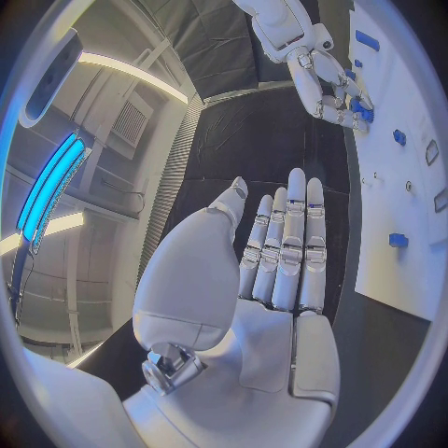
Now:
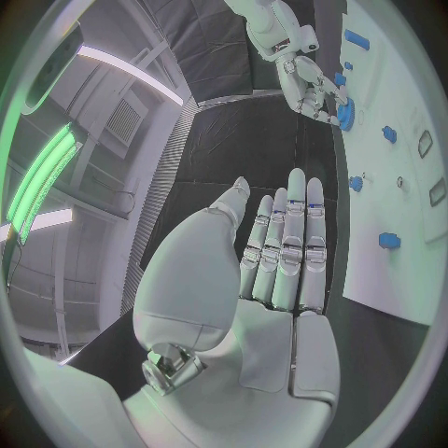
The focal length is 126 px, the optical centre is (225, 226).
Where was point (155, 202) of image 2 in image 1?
[165, 200]
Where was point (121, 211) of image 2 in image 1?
[131, 211]
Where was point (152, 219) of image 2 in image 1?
[163, 218]
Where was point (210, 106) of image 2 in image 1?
[215, 102]
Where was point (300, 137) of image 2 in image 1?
[308, 130]
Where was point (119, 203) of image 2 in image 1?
[128, 203]
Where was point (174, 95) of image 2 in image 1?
[178, 93]
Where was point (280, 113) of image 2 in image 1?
[287, 106]
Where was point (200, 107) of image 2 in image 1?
[205, 104]
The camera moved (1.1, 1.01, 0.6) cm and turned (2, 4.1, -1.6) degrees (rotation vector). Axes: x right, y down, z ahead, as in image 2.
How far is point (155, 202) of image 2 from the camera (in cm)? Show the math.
Match in image 1: (165, 200)
Lens distortion: too large to triangulate
Depth ≈ 113.8 cm
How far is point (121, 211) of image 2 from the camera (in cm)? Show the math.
Match in image 1: (131, 211)
Lens distortion: too large to triangulate
Depth ≈ 137.3 cm
